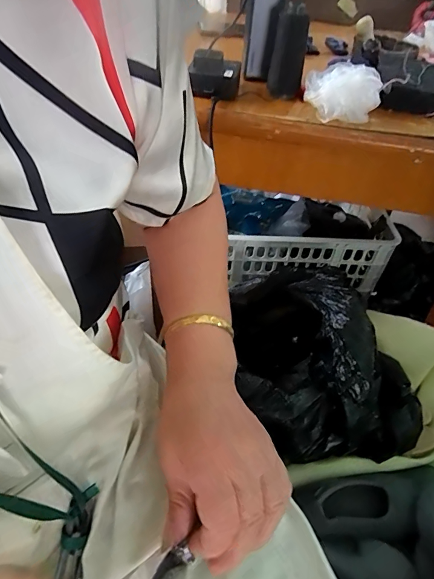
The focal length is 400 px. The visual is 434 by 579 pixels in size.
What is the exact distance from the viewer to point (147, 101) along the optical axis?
221 millimetres

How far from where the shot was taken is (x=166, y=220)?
0.359 meters

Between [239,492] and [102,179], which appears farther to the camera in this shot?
[239,492]

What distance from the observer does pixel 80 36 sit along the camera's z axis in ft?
0.582

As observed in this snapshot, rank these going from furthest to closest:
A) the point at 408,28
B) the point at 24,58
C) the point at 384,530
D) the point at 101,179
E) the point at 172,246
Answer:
the point at 408,28
the point at 384,530
the point at 172,246
the point at 101,179
the point at 24,58

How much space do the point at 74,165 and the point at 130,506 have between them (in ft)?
0.854

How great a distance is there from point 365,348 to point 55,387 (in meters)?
0.519

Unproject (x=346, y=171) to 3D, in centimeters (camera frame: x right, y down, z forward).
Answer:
(17.4, -15.8, 53.3)

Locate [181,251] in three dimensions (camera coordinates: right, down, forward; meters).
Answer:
(-0.033, -0.035, 0.365)

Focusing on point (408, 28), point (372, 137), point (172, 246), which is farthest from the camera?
point (408, 28)

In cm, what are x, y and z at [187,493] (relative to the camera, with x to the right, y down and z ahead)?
(-2.0, 14.0, 27.2)

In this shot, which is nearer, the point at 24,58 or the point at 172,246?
the point at 24,58

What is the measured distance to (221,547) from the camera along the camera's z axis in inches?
9.58

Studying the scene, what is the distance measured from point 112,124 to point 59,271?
0.261 ft

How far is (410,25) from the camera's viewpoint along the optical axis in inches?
35.70

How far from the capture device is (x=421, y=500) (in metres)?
0.641

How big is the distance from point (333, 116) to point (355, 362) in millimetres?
355

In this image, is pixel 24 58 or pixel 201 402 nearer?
pixel 24 58

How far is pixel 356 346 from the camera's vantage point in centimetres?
61.1

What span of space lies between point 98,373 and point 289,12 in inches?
20.84

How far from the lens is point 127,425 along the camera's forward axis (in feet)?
1.104

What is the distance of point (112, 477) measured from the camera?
0.323m

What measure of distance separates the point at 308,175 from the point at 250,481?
1.420 ft
